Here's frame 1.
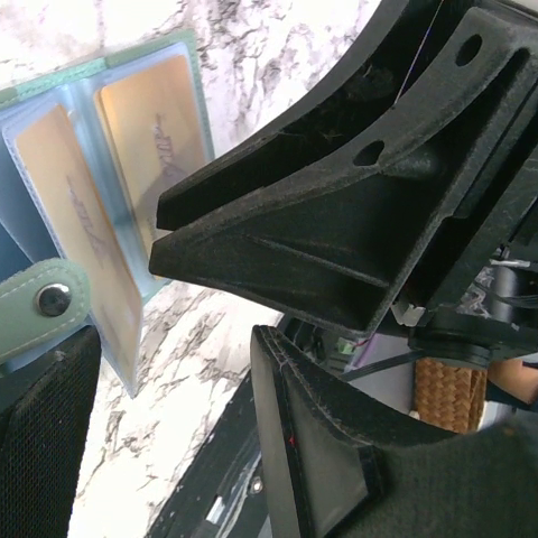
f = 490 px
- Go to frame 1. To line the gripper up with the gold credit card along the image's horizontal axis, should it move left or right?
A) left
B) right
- A
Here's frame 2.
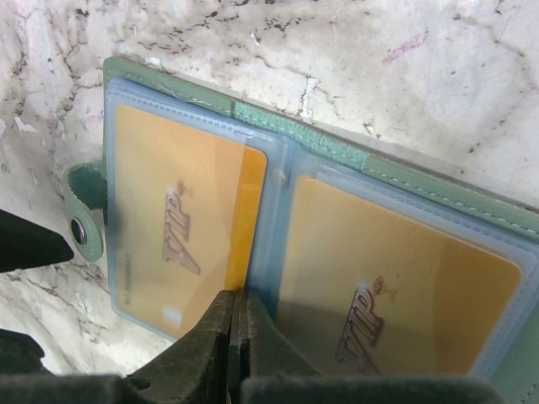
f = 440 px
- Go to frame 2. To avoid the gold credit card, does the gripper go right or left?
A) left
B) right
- A
